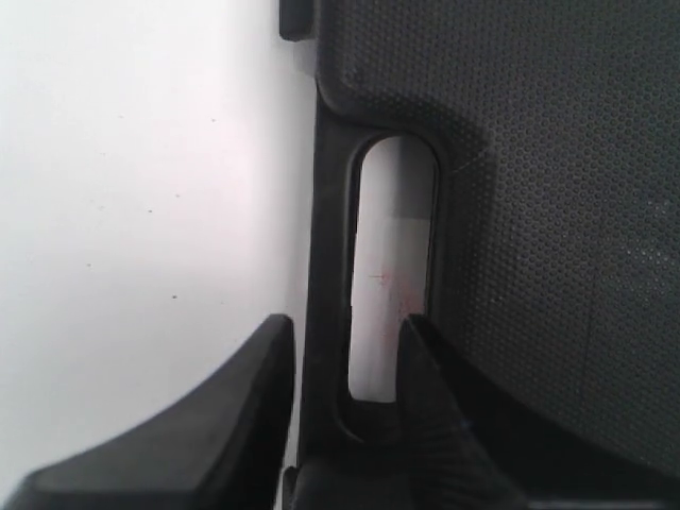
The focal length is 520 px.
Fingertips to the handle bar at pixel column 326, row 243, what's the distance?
about 2.0 in
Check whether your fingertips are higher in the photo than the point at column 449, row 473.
yes
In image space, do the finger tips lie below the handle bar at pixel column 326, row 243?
yes
